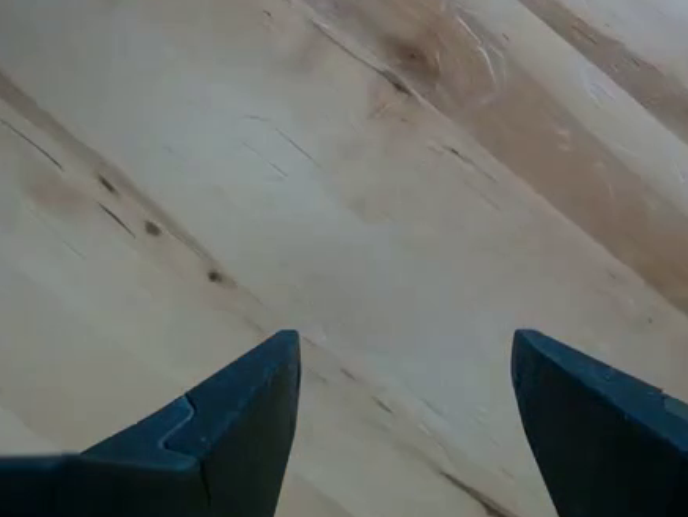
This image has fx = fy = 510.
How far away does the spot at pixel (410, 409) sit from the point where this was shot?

about 180 millimetres

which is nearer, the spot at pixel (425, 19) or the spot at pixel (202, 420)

the spot at pixel (202, 420)

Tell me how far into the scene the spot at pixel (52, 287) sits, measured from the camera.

about 181 millimetres

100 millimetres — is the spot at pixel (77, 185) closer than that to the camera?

no

